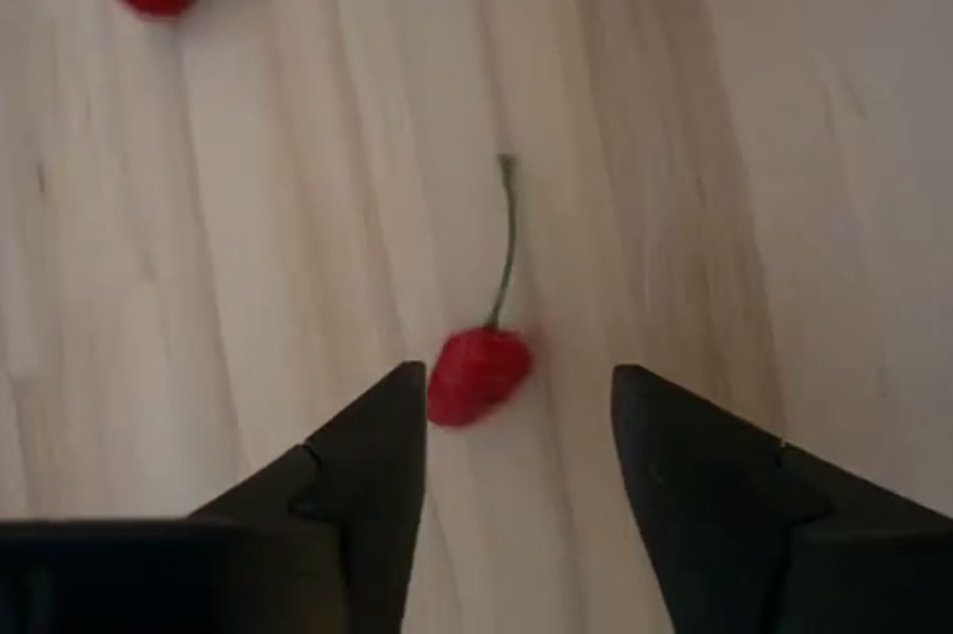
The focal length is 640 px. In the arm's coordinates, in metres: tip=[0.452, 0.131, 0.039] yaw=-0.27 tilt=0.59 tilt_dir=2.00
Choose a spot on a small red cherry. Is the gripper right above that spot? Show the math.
Small red cherry: at (475, 377)
Going straight down, the gripper lands at: (581, 382)
Gap right in the image: about -0.021 m
Gap up in the image: about 0.001 m
Image right, in the arm's axes = (cos(yaw), sin(yaw)) = (cos(-0.27), sin(-0.27)) = (0.964, -0.267)
Image up, in the arm's axes = (-sin(yaw), cos(yaw)) = (0.267, 0.964)
Move = gap right * image right + gap up * image up = -0.021 * (0.964, -0.267) + 0.001 * (0.267, 0.964) = (-0.020, 0.007) m
Target = tip + move = (0.452, 0.131) + (-0.020, 0.007) = (0.432, 0.138) m
Distance to move = sqrt((-0.020)^2 + 0.007^2) = 0.021 m
Lined up (within 0.02 m)? 0.021 >= 0.02, so no
